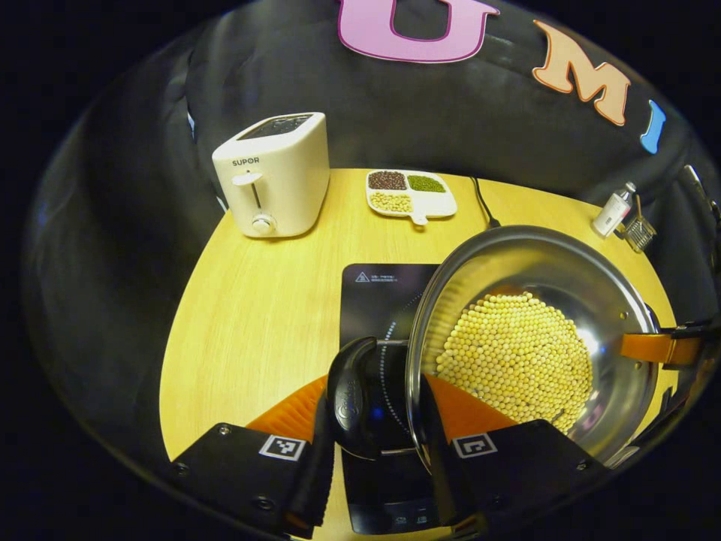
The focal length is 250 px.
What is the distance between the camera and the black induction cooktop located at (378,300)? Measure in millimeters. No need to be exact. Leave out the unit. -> 216
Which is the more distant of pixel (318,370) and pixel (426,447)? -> pixel (318,370)
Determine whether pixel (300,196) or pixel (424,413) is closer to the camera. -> pixel (424,413)
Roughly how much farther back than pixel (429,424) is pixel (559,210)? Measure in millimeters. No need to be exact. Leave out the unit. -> 345
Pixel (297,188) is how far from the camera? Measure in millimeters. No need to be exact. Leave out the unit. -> 280
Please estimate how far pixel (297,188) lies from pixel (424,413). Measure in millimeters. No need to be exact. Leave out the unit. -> 291
